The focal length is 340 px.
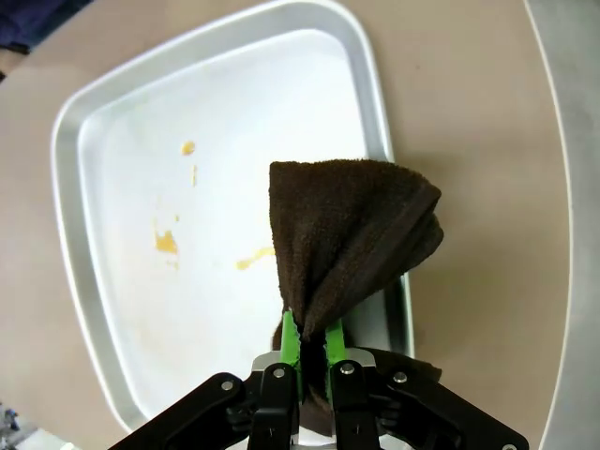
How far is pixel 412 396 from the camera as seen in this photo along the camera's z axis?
8.4 centimetres

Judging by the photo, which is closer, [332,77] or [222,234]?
[332,77]

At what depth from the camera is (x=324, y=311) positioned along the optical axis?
120mm

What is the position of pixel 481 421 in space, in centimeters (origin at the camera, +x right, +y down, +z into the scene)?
(4.5, 4.7, 6.8)

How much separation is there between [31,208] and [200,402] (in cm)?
39.5

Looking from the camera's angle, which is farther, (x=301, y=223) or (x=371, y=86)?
(x=371, y=86)

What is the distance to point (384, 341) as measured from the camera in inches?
8.95

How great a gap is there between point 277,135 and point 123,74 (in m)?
0.15

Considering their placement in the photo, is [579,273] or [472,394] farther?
[472,394]

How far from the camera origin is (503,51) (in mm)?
177

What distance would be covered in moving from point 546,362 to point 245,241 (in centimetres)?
24.9

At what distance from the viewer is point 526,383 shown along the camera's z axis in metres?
0.20

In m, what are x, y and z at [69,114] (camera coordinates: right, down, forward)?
(-0.219, -0.111, 0.259)

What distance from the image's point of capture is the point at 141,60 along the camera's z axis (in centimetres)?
22.7

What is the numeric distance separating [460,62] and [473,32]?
26 millimetres

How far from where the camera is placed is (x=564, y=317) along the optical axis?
7.49 inches

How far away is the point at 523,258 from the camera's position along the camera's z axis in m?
0.20
